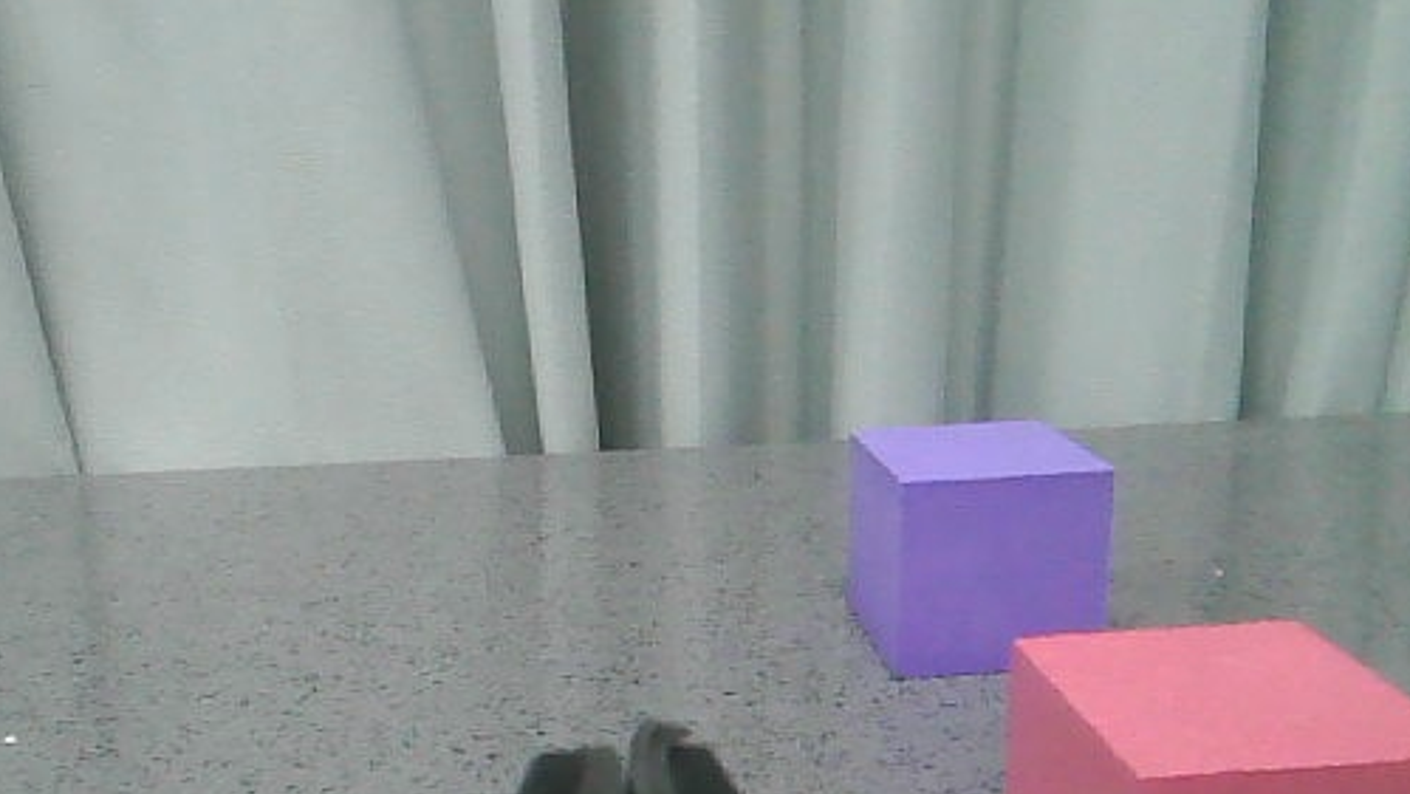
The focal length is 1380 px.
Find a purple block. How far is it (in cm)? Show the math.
Pixel: (976, 521)
Endpoints: (851, 548), (1109, 548)
Span in pixels = 1109 - 851 = 258 px
Physical span: about 7.8 cm
Distance from the camera = focal length * physical span / span in pixels = 1380 * 7.8 / 258 = 41.7 cm
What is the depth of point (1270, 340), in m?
0.678
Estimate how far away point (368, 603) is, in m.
0.478
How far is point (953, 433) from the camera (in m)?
0.431
